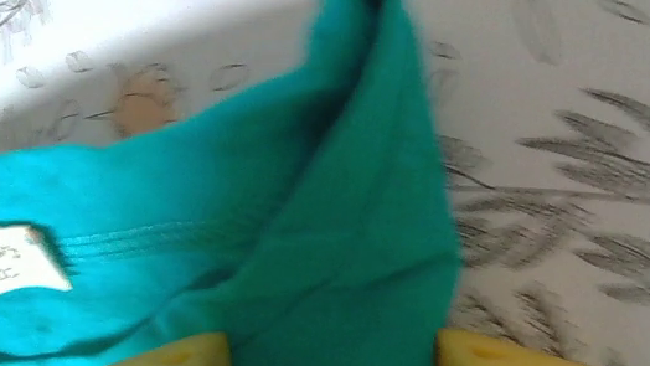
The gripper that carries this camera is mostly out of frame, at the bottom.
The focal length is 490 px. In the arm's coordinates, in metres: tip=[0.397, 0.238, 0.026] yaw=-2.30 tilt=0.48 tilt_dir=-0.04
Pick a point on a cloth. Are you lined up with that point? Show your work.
Cloth: pixel (278, 221)
Spot straight below the gripper: (331, 353)
Error right in the picture ≈ -0.010 m
Error up in the picture ≈ 0.025 m
Picture right, in the arm's axes = (cos(yaw), sin(yaw)) = (cos(-2.30), sin(-2.30)) = (-0.666, -0.746)
Picture up, in the arm's axes = (-sin(yaw), cos(yaw)) = (0.746, -0.666)
Move = error right × picture right + error up × picture up = -0.010 × (-0.666, -0.746) + 0.025 × (0.746, -0.666) = (0.025, -0.009) m
Goal = tip + move = (0.397, 0.238) + (0.025, -0.009) = (0.422, 0.229) m
Distance to move = √(0.025² + (-0.009)²) = 0.027 m
Lined up (within 0.02 m)? 0.027 ≥ 0.02, so no
